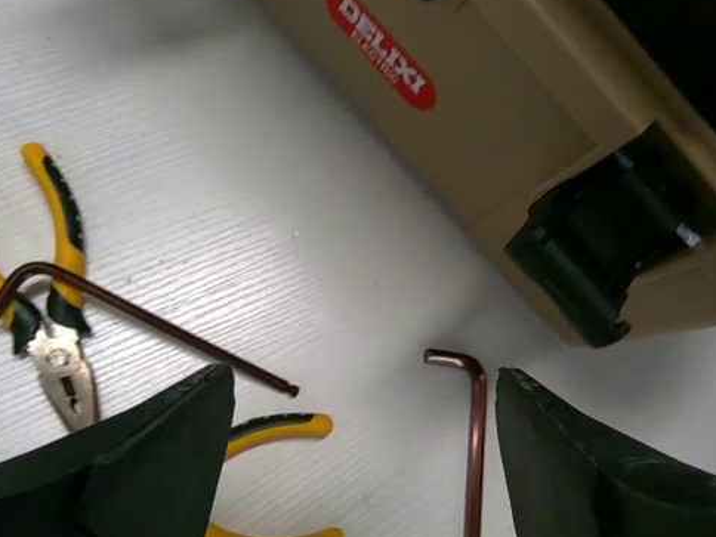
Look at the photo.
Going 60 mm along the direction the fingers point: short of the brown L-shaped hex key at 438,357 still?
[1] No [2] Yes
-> 2
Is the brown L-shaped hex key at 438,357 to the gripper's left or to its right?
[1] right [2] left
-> 1
